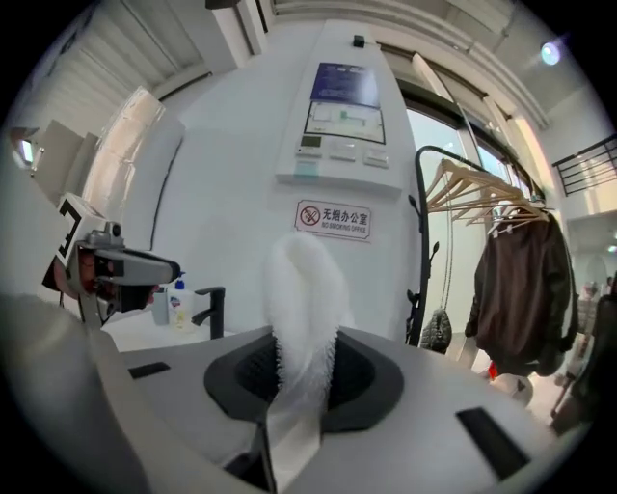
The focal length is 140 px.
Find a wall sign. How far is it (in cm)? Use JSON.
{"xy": [333, 221], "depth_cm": 46.2}
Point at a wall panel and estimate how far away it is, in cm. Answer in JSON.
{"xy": [339, 121], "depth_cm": 43.3}
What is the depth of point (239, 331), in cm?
43.5
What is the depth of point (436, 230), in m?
0.603
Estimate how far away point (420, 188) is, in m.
0.380
